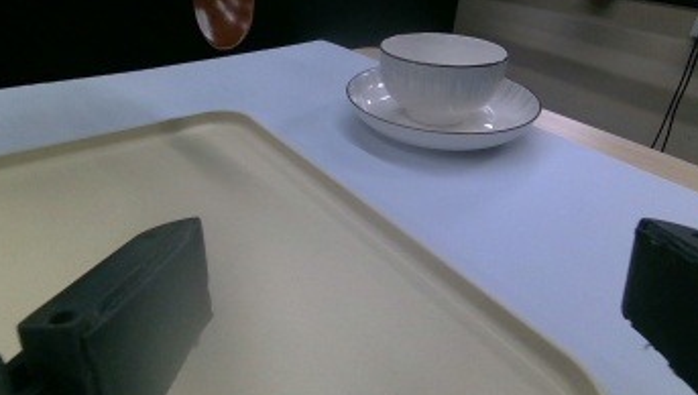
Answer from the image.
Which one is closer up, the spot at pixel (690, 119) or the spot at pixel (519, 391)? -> the spot at pixel (519, 391)
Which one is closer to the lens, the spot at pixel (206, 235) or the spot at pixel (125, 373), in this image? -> the spot at pixel (125, 373)
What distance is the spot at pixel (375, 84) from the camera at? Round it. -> around 46 centimetres
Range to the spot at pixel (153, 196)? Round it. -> around 31 centimetres
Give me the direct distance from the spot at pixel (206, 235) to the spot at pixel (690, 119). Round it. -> around 145 centimetres
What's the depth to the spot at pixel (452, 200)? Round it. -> around 32 centimetres
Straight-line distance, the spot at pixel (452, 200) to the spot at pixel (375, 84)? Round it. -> around 19 centimetres
